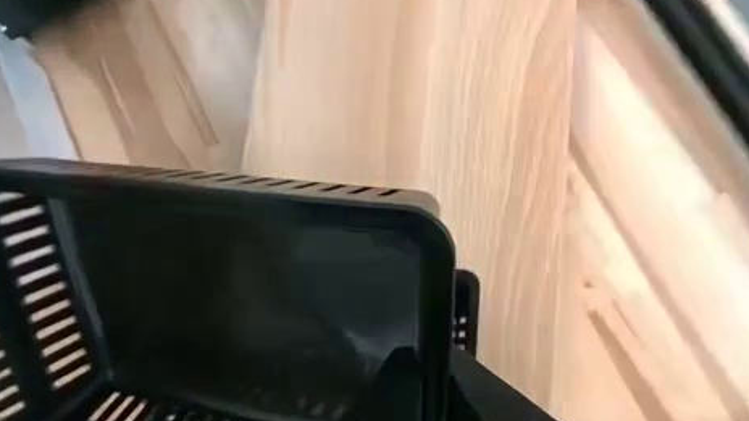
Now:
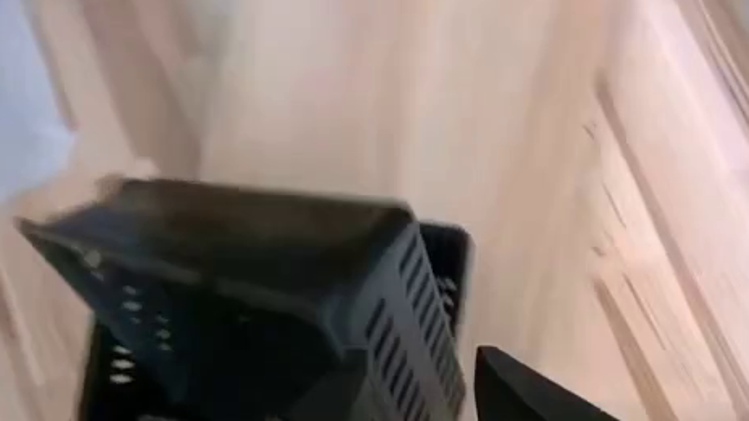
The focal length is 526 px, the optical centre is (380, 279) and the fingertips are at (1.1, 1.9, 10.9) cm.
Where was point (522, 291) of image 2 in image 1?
[527, 321]
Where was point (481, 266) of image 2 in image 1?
[490, 301]
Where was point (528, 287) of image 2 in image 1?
[532, 318]
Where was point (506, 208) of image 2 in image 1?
[505, 252]
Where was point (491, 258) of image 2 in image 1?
[498, 294]
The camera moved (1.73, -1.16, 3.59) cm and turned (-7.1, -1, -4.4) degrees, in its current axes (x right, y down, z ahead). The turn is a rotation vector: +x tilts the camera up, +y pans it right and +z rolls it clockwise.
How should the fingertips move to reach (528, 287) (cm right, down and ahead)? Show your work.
Match in image 1: (532, 318)
Lens distortion: small
With the camera's turn undone = (532, 318) rotated by (7.1, 1, 4.4) degrees = (541, 265)
Shift in y = 265 - 287 = -22 px
Pixels from centre = 265 - 279 = -14 px
Depth = (focal length * move down - pixels from centre * move ahead) / shift = (526 * (-1.16) - (-14) * 3.59) / (-22) = (-610.16 - (-50.26)) / (-22) = -559.9 / (-22) = 25.4 cm
Right of the camera = (x - centre x) * depth / focal length = (528 - 380) * 25.4 / 526 = 7.1 cm
Down from the camera = (y - centre y) * depth / focal length = (287 - 279) * 25.4 / 526 = 0.4 cm
From the fingertips = (right, down, depth) - fingertips = (7.1, 0.4, 25.4) - (1.1, 1.9, 10.9) = (6.0, -1.5, 14.5) cm
Between the fingers? no
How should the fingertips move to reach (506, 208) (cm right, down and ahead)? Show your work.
Match in image 1: (505, 252)
Lens distortion: small
With the camera's turn undone = (505, 252) rotated by (7.1, 1, 4.4) degrees = (521, 196)
Shift in x = 521 - 506 = 15 px
Pixels from centre = 521 - 380 = 141 px
Depth = (focal length * move right - pixels from centre * move ahead) / shift = (526 * 1.73 - 141 * 3.59) / 15 = (909.98 - 506.19) / 15 = 403.79 / 15 = 26.9 cm
Right of the camera = (x - centre x) * depth / focal length = (506 - 380) * 26.9 / 526 = 6.4 cm
Down from the camera = (y - centre y) * depth / focal length = (208 - 279) * 26.9 / 526 = -3.6 cm
From the fingertips = (right, down, depth) - fingertips = (6.4, -3.6, 26.9) - (1.1, 1.9, 10.9) = (5.3, -5.5, 16.0) cm
Between the fingers? no
